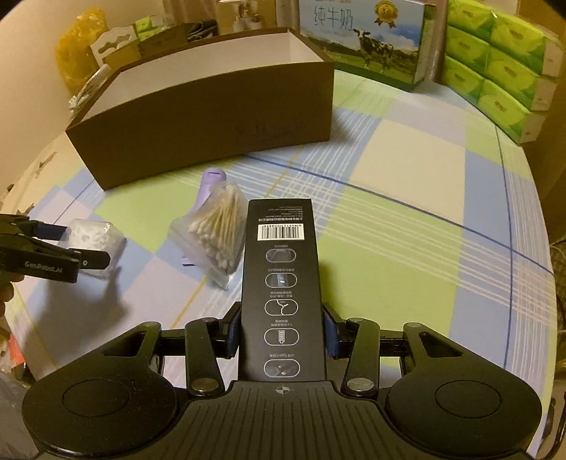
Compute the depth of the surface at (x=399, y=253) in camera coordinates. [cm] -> 23.4 centimeters
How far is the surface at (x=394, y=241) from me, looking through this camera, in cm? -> 24.2 centimeters
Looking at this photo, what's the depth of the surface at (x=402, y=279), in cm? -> 21.9 centimeters
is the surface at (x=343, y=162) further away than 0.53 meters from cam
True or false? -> false
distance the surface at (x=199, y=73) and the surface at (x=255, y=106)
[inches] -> 9.9 inches
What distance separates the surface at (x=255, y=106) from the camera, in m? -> 0.270 meters
